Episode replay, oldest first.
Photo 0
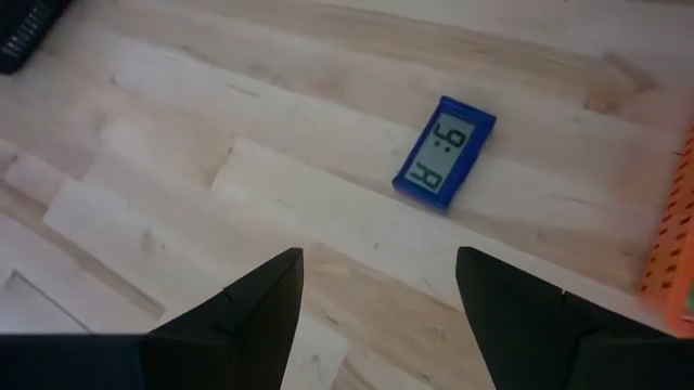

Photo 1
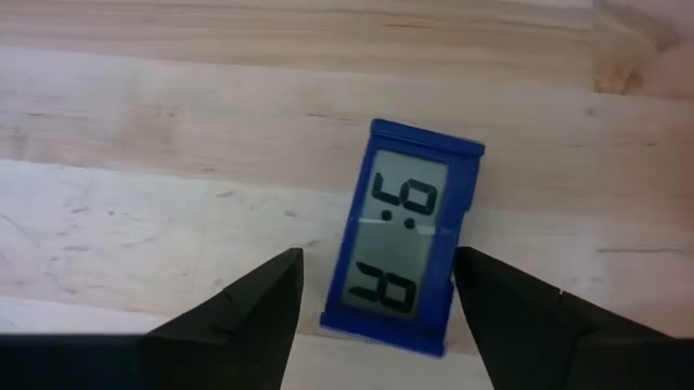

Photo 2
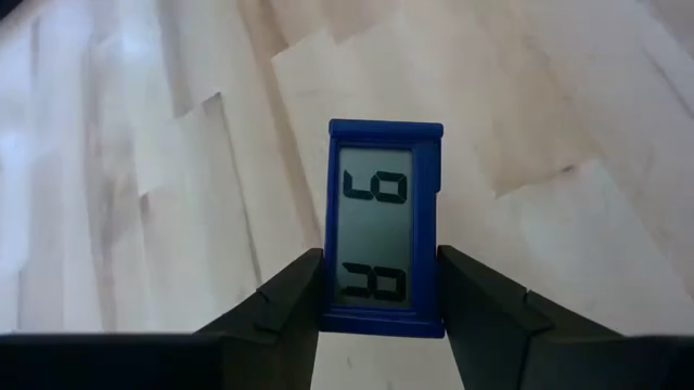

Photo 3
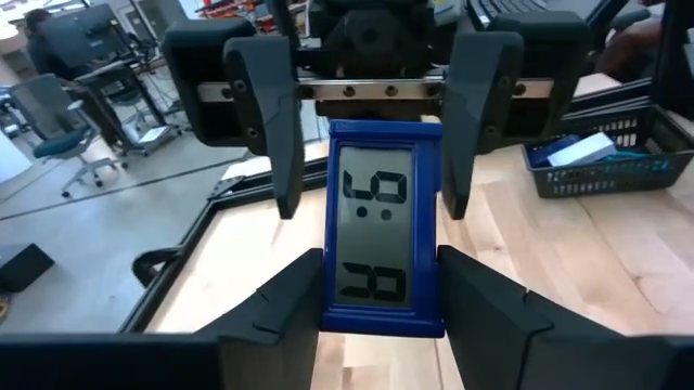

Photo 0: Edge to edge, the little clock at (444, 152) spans 3.4 cm.
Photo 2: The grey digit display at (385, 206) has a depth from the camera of 9.9 cm.
